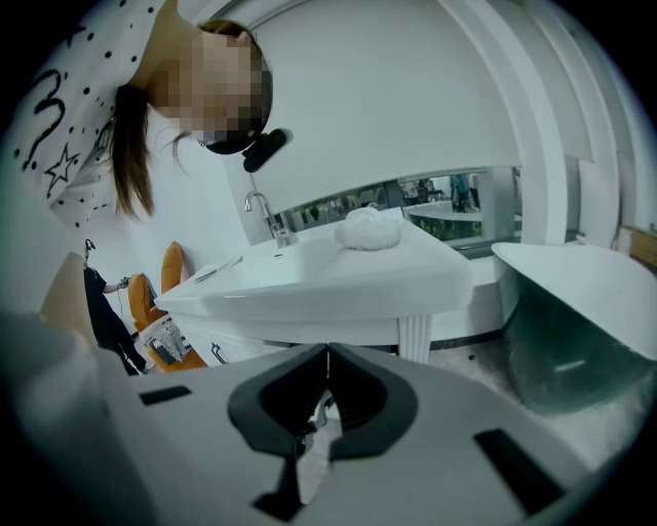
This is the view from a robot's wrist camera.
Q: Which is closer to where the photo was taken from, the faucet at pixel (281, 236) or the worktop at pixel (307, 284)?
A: the worktop
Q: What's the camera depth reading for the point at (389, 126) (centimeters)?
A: The depth is 55.6 cm.
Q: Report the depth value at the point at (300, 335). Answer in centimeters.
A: It's 24.4 cm away.
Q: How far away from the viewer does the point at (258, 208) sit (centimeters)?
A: I'd say 86.8 cm.
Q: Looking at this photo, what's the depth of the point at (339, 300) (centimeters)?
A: Somewhere near 16.5 cm.
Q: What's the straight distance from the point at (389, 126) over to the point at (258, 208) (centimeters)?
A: That's roughly 83.9 cm.
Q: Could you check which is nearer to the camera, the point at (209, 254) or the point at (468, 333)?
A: Pretty sure it's the point at (468, 333).
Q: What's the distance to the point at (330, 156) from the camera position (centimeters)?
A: Somewhere near 67.7 cm.
